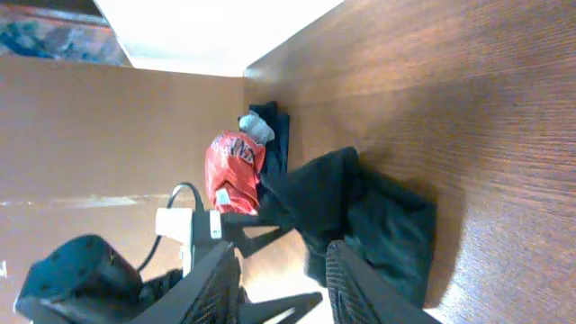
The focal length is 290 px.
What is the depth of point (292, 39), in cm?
63.2
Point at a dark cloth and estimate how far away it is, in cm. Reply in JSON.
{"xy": [335, 199], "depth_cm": 37.1}
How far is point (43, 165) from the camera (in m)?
0.804
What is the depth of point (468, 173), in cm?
26.8
